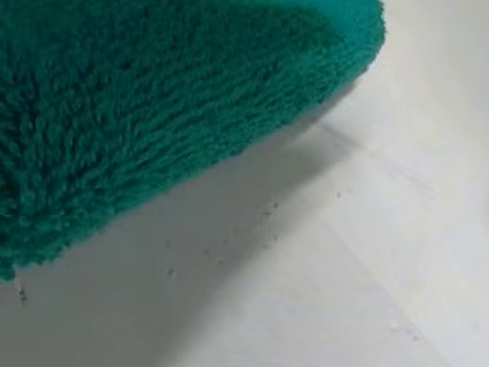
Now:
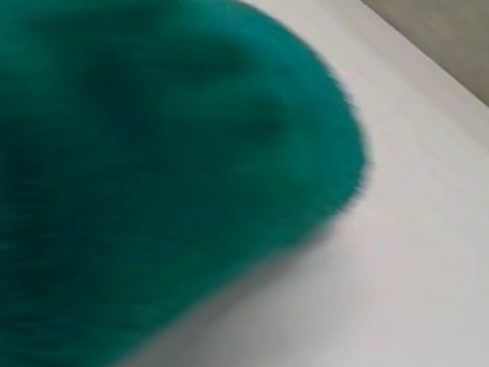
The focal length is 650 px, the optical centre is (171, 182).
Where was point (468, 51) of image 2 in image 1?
out of view
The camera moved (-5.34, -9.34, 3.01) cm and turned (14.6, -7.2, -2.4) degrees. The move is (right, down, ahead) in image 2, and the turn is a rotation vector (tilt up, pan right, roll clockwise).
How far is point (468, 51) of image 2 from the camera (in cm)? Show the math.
Same point in image 1: out of view, so can't triangulate
Depth ≈ 69.1 cm
